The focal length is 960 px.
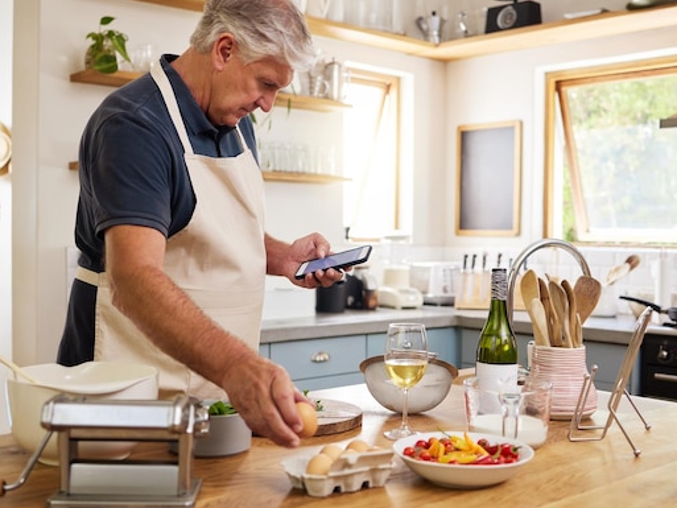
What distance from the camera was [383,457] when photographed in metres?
1.63

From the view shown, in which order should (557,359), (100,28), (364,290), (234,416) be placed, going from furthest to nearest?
(364,290) > (100,28) > (557,359) > (234,416)

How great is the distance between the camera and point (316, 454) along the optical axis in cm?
168

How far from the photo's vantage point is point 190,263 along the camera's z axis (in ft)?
8.08

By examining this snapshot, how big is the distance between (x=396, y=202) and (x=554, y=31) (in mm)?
1455

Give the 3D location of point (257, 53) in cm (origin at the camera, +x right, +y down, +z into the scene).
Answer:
(-19, -47, 227)

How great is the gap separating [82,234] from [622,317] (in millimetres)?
3177

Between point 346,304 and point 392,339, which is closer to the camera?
point 392,339

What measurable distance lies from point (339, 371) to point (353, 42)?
1929 millimetres

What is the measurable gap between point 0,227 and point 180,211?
3.97 m

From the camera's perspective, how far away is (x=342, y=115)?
16.8 feet

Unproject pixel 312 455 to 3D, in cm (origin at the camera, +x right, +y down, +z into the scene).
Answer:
(-5, 36, 170)

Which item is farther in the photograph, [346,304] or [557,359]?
[346,304]

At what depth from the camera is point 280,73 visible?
2347mm

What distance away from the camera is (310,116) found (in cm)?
499

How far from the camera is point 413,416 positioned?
2.27 m

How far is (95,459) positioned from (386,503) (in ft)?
1.60

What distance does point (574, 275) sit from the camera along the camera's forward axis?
5288 millimetres

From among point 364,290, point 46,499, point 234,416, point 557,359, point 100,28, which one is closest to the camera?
point 46,499

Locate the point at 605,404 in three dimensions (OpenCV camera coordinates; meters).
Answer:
(0.70, 0.40, 2.54)

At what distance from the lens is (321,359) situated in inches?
170

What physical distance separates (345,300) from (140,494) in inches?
139

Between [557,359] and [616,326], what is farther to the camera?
[616,326]
